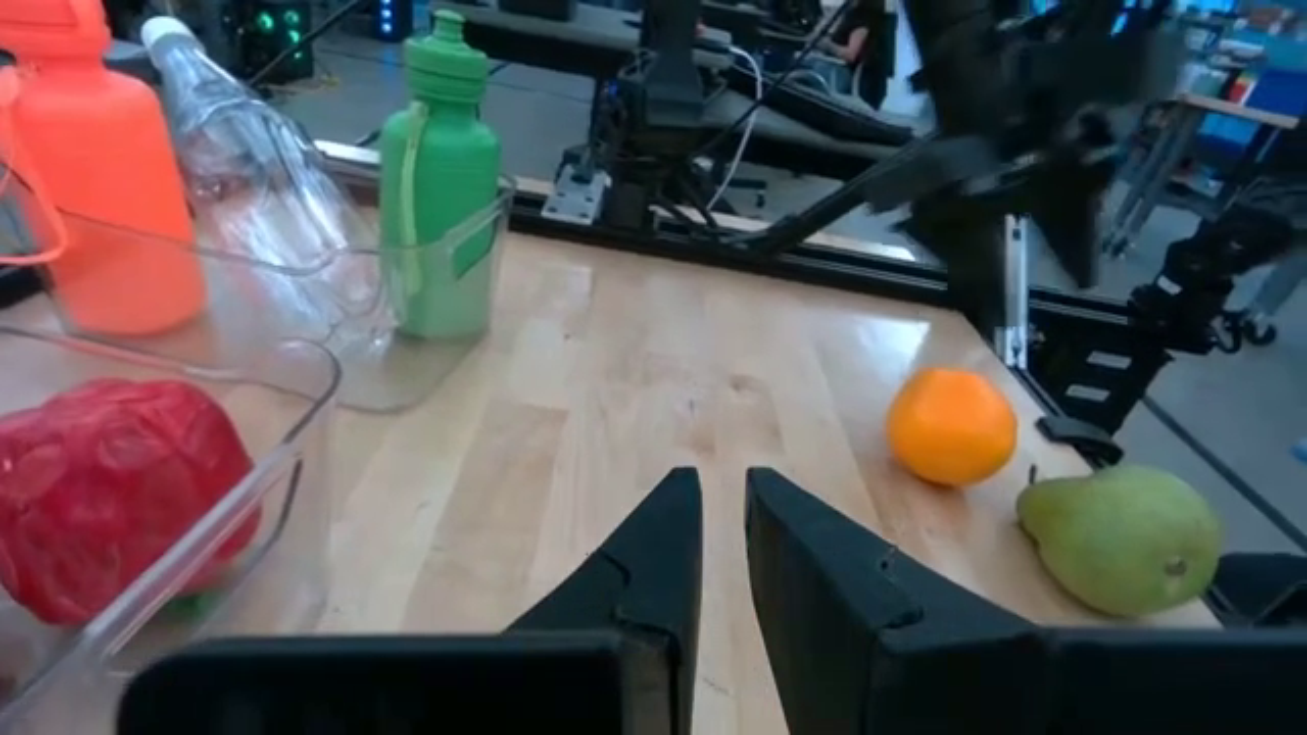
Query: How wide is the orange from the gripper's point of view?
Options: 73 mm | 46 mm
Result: 73 mm
